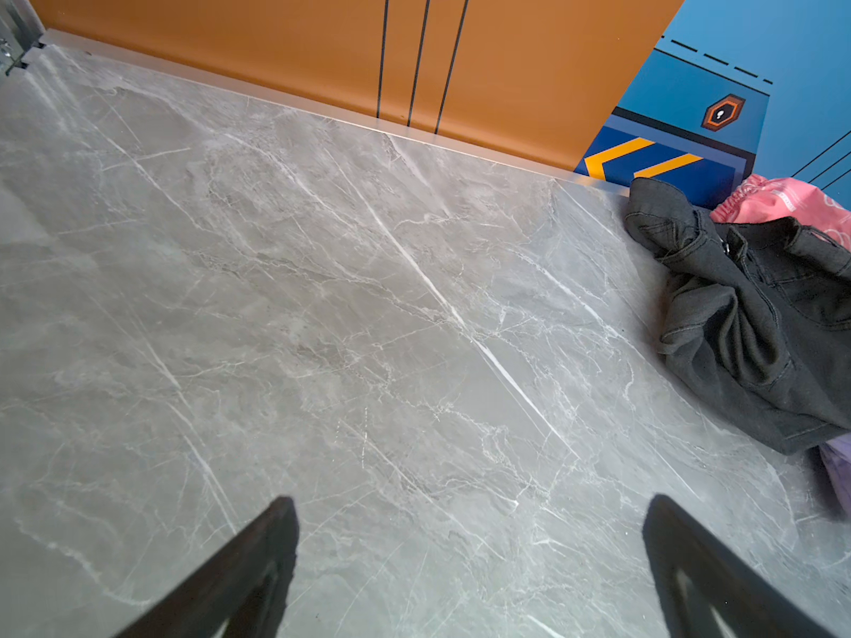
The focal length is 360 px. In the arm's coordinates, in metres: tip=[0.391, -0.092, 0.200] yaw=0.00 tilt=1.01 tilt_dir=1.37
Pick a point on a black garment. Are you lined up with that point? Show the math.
Black garment: at (804, 344)
Going straight down, the gripper lands at: (390, 526)
Error right in the picture ≈ 0.396 m
Error up in the picture ≈ 0.150 m
Picture right, in the arm's axes = (cos(yaw), sin(yaw)) = (cos(0.00), sin(0.00)) = (1.000, 0.000)
Picture up, in the arm's axes = (-sin(yaw), cos(yaw)) = (0.000, 1.000)
Move = error right × picture right + error up × picture up = 0.396 × (1.000, 0.000) + 0.150 × (0.000, 1.000) = (0.396, 0.150) m
New position = tip + move = (0.391, -0.092) + (0.396, 0.150) = (0.787, 0.058) m
Distance to move = √(0.396² + 0.150²) = 0.423 m
Lined up (within 0.02 m)? 0.423 ≥ 0.02, so no
